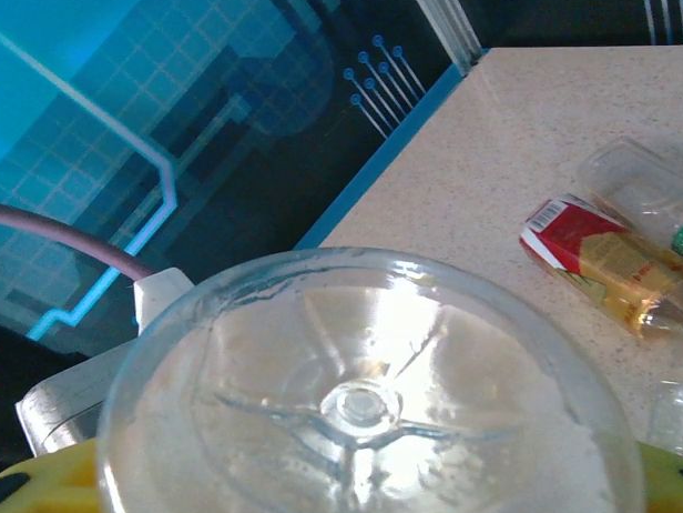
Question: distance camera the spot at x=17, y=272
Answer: 60.4 centimeters

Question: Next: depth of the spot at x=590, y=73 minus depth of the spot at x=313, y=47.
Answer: -12.1 centimeters

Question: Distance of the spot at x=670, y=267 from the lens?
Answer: 31.7 centimeters

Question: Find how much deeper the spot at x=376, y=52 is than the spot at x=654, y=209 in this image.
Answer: 37.5 centimeters

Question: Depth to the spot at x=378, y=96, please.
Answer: 76.0 centimeters

